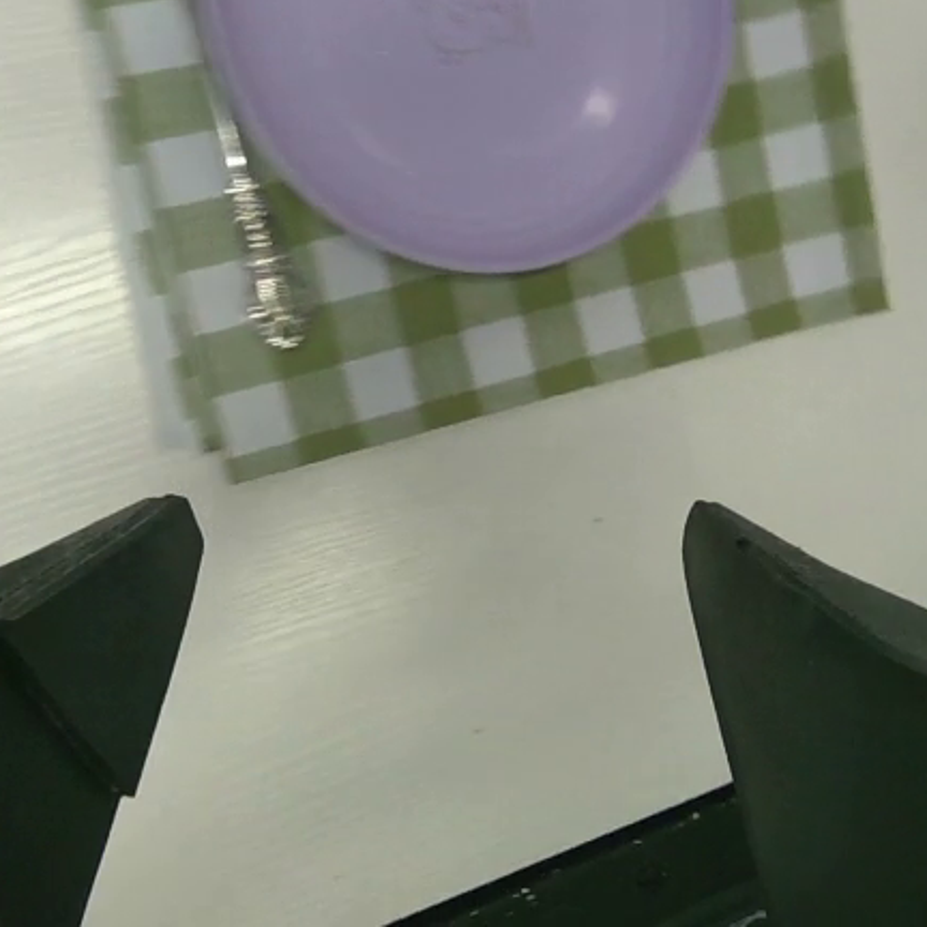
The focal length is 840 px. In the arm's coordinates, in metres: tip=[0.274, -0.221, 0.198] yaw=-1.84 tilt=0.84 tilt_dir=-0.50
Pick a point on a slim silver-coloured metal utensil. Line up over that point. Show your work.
Slim silver-coloured metal utensil: pixel (256, 241)
Where the gripper would land: (341, 422)
Offset right in the picture ≈ -0.032 m
Offset up in the picture ≈ 0.069 m
Picture right, in the arm's axes = (cos(yaw), sin(yaw)) = (cos(-1.84), sin(-1.84)) = (-0.266, -0.964)
Picture up, in the arm's axes = (-sin(yaw), cos(yaw)) = (0.964, -0.266)
Move = offset right · picture right + offset up · picture up = -0.032 · (-0.266, -0.964) + 0.069 · (0.964, -0.266) = (0.075, 0.012) m
Target = tip + move = (0.274, -0.221) + (0.075, 0.012) = (0.349, -0.209) m
Length of the move = √(0.075² + 0.012²) = 0.076 m
Lined up before the move (within 0.02 m)? 0.076 ≥ 0.02, so no
